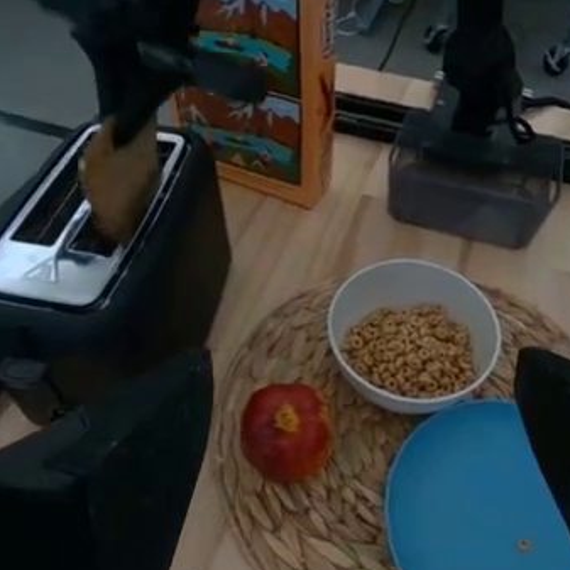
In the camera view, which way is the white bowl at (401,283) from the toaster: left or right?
right

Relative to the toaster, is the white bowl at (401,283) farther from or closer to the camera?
farther

